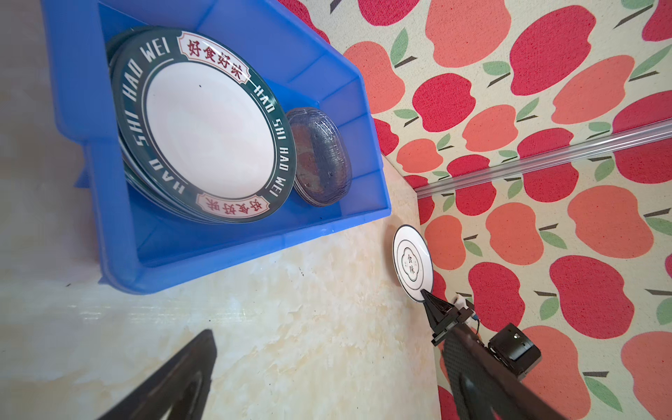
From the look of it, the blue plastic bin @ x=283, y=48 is 0.309 m from the camera.
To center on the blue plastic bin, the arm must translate left.
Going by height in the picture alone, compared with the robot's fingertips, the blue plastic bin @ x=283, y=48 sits higher.
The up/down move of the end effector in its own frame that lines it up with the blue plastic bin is 0.122 m up.
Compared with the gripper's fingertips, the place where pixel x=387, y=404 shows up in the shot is lower.
